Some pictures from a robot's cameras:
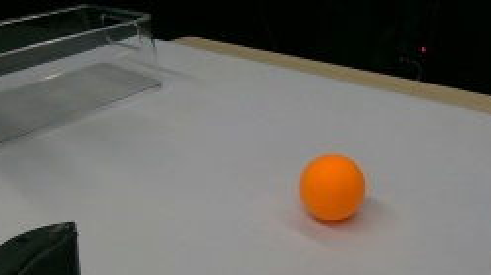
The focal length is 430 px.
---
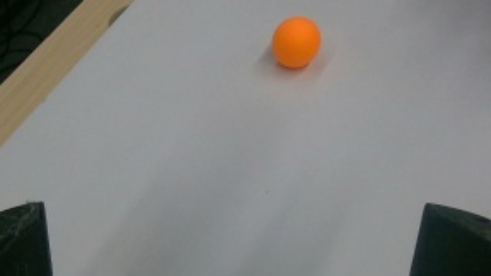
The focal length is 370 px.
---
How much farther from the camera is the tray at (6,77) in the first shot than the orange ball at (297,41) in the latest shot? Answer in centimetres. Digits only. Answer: 7.1
